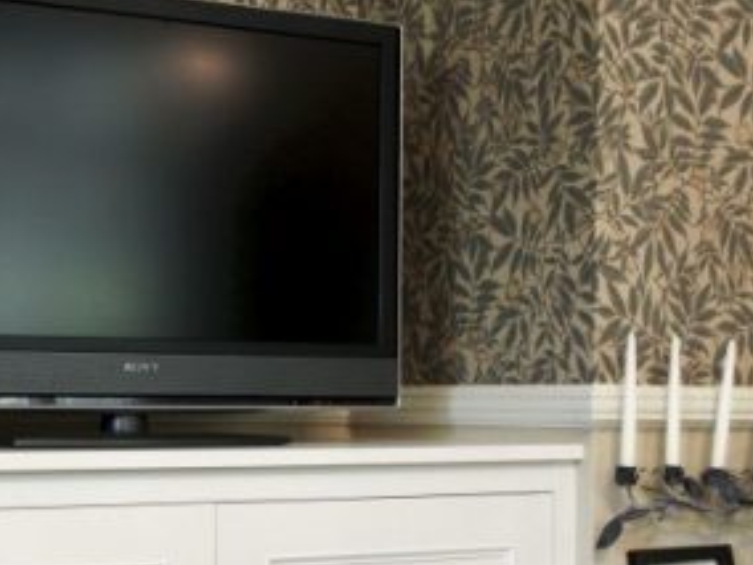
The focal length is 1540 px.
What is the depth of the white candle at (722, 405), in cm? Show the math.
Opposite edges: (730, 339), (718, 470)
Actual size ≈ 22.8 cm
Apparent size = sqrt((730 - 718)^2 + (470 - 339)^2) = 132 px
Distance = focal length * actual size / apparent size = 1540 * 22.8 / 132 = 266.0 cm
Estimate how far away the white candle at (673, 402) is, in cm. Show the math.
Opposite edges: (673, 334), (672, 469)
Actual size ≈ 22.9 cm
Apparent size = sqrt((673 - 672)^2 + (469 - 334)^2) = 135 px
Distance = focal length * actual size / apparent size = 1540 * 22.9 / 135 = 261.2 cm
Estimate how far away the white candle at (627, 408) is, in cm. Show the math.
Opposite edges: (632, 331), (626, 469)
Actual size ≈ 23.2 cm
Apparent size = sqrt((632 - 626)^2 + (469 - 331)^2) = 138 px
Distance = focal length * actual size / apparent size = 1540 * 23.2 / 138 = 258.9 cm
